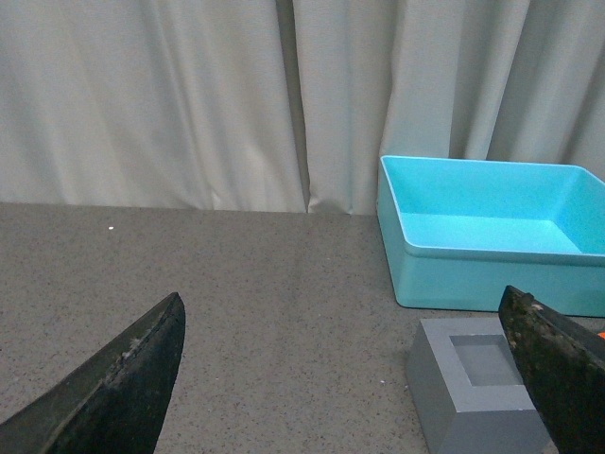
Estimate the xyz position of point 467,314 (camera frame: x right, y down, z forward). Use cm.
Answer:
(20.4, 10.1, 46.2)

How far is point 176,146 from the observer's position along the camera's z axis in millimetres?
600

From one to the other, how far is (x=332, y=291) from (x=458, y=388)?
221 millimetres

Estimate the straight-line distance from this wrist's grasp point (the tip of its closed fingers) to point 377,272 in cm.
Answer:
43.7

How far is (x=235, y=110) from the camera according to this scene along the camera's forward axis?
0.567 m

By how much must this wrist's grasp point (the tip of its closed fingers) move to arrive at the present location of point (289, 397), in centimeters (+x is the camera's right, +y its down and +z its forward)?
(-2.2, 14.2, 26.4)

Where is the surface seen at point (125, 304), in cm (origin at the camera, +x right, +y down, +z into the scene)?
(-21.8, 8.8, 46.4)

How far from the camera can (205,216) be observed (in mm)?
640

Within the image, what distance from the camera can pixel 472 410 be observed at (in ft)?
0.899

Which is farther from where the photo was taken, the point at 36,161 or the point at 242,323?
the point at 36,161

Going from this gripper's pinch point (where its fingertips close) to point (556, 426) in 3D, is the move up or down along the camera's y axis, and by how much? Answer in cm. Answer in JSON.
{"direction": "down", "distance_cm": 2.3}

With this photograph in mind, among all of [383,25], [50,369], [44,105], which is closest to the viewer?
[50,369]

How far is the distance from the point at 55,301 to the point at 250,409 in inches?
11.47

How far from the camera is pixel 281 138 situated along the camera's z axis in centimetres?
57.3

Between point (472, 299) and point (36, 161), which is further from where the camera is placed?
point (36, 161)

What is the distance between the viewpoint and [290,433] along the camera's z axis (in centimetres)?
33.6

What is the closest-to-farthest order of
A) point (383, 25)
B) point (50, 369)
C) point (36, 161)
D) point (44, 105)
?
1. point (50, 369)
2. point (383, 25)
3. point (44, 105)
4. point (36, 161)

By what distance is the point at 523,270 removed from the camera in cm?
41.8

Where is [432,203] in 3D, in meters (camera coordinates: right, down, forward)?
(0.220, -0.049, 0.636)

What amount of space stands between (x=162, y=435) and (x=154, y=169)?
416 millimetres

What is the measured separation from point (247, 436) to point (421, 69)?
1.616 feet

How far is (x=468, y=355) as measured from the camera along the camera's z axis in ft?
1.111

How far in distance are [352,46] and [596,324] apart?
47.0cm

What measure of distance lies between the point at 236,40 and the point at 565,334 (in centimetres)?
53.4

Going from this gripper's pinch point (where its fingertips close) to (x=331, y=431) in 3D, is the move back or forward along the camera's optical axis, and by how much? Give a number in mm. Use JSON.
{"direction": "forward", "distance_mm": 237}

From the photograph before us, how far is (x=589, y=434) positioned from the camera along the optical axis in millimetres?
73
